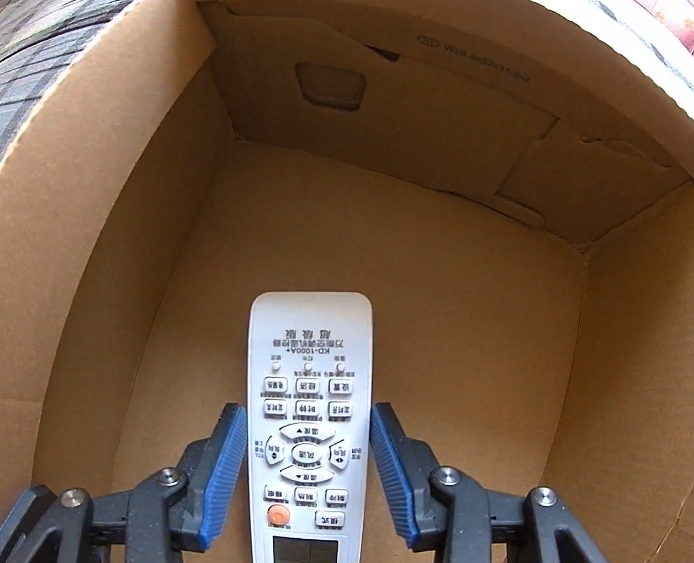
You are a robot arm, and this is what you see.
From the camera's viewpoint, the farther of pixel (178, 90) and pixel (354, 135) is pixel (354, 135).
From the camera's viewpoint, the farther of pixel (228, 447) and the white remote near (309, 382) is the white remote near (309, 382).
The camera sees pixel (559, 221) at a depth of 15 cm.
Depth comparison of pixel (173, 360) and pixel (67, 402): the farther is pixel (173, 360).
